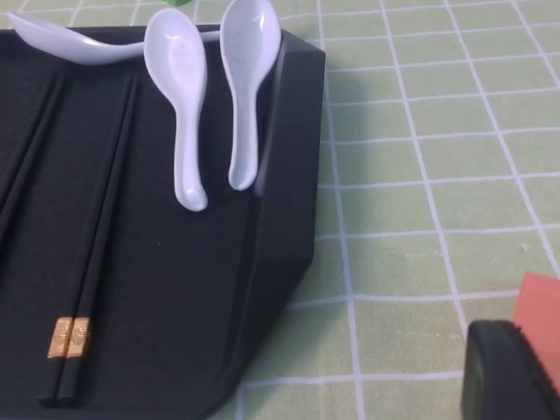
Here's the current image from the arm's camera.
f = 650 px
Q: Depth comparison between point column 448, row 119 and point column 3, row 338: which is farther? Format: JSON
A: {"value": "point column 448, row 119"}
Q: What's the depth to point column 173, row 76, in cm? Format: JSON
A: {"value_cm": 42.2}
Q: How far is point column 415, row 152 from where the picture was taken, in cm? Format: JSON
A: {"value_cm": 36.9}
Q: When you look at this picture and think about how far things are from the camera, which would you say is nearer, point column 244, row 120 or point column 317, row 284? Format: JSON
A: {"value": "point column 317, row 284"}
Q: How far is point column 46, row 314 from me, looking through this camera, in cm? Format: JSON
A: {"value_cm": 30.7}
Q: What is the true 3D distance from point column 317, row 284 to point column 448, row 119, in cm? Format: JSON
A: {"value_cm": 14.6}
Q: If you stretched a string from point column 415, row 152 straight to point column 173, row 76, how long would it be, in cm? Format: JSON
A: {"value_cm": 16.3}
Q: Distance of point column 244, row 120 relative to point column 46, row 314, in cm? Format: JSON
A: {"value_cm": 15.4}
